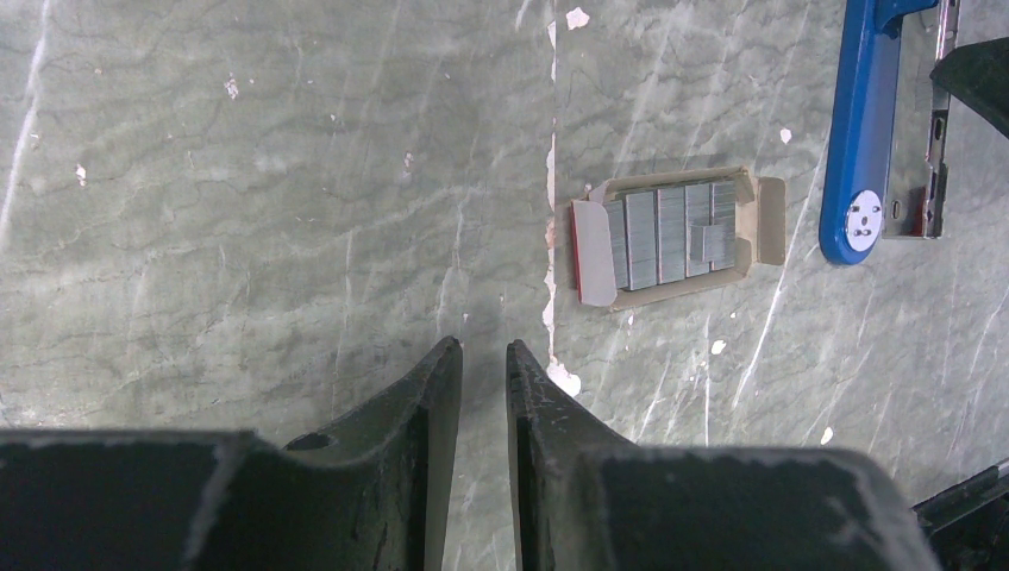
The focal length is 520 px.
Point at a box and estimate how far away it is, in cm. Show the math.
Position in the image: (762, 246)
Edges: (673, 174), (687, 292)
Apparent size = √((687 − 673)² + (292 − 174)²) = 119 px
Real size ≈ 4.5 cm
Depth = focal length × real size ÷ apparent size = 520 × 4.5 ÷ 119 = 19.7 cm
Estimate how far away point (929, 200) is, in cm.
21.6
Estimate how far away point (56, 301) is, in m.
0.117
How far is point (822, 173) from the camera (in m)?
0.233
